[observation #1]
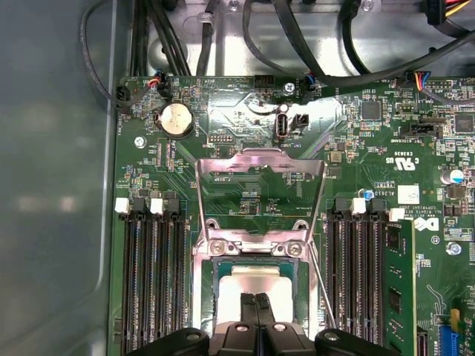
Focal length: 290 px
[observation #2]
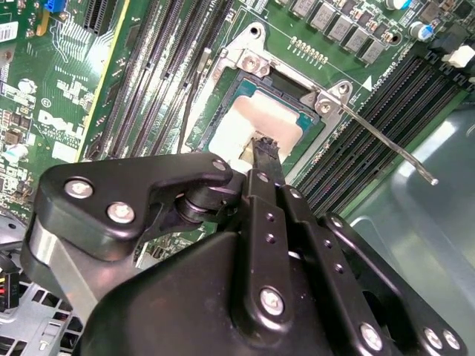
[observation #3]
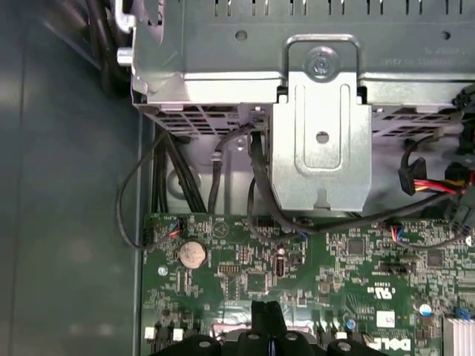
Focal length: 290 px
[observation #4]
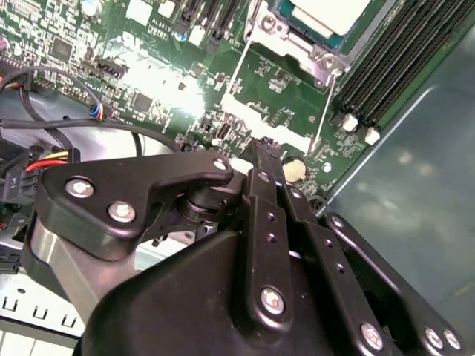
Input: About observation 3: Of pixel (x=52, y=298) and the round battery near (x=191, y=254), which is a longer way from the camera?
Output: the round battery near (x=191, y=254)
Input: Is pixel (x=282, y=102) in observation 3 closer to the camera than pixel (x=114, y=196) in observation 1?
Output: yes
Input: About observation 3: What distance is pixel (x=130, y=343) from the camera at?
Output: ~21.5 cm
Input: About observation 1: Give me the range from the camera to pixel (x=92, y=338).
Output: ~16.8 cm
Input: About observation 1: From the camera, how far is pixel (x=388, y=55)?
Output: ~20.0 cm
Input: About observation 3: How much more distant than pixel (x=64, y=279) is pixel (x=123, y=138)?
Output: ~5.9 cm
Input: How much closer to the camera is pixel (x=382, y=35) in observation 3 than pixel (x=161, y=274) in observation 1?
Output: 3.7 cm
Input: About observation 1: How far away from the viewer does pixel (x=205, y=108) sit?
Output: ~18.8 cm
